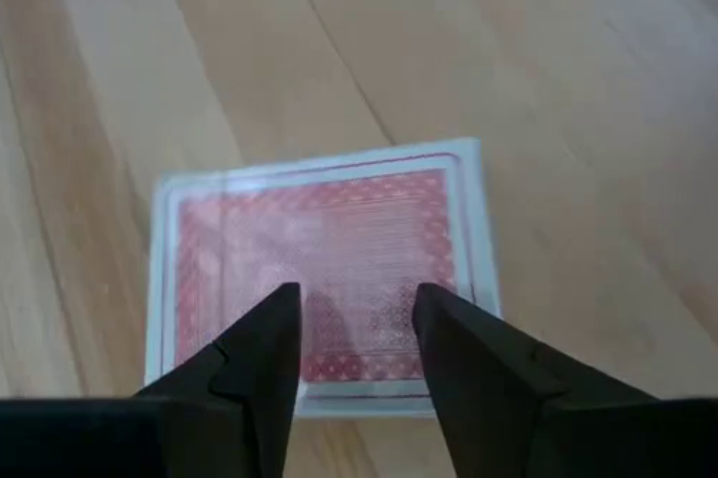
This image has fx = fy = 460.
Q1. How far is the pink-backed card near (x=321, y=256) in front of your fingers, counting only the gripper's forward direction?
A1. 1.9 cm

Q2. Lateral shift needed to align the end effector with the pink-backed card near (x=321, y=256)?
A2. left: 1.1 cm

